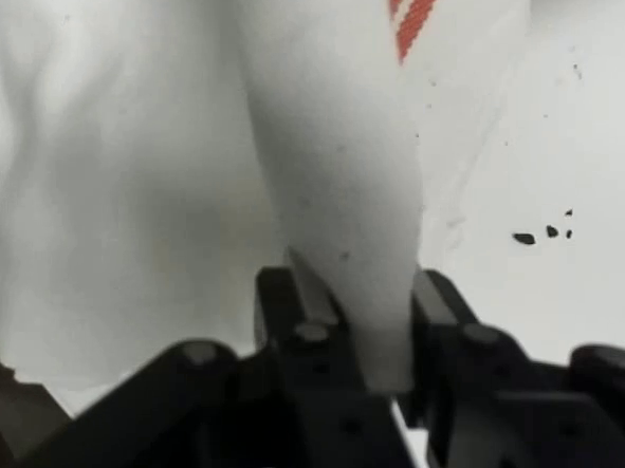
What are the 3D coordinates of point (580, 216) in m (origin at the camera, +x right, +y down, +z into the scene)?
(0.118, -0.008, 0.368)

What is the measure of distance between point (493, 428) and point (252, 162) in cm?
14.8

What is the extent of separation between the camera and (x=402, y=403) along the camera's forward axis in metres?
0.148

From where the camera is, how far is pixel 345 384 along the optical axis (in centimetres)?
11.7

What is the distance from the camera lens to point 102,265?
22.2cm

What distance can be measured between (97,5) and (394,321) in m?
0.127

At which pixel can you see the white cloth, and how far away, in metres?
(325,76), 0.143 metres

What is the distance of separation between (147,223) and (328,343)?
0.378ft

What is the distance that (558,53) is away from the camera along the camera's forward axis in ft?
1.133

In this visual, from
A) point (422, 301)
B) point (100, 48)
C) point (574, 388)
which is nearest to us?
point (574, 388)

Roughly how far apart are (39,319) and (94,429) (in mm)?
129

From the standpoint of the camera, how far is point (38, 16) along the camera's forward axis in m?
0.208

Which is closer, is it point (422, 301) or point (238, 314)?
point (422, 301)

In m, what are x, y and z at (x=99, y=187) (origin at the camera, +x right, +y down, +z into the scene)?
(-0.062, -0.014, 0.219)

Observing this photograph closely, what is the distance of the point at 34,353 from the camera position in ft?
0.729

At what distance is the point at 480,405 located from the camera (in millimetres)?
117

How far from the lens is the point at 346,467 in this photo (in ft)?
0.303
